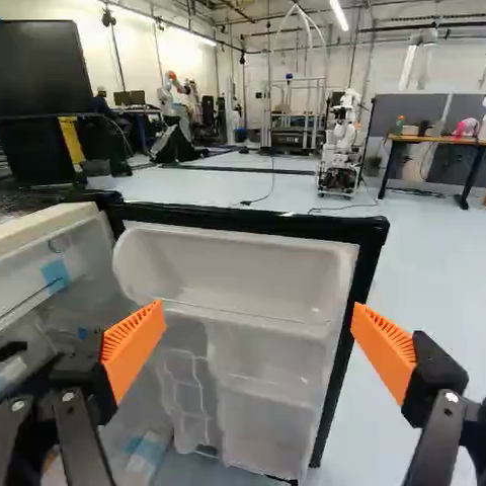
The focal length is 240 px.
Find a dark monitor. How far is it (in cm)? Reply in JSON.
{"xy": [19, 68], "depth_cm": 267.6}
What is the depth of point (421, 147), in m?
3.20
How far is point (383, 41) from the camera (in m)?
6.34
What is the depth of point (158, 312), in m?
0.17
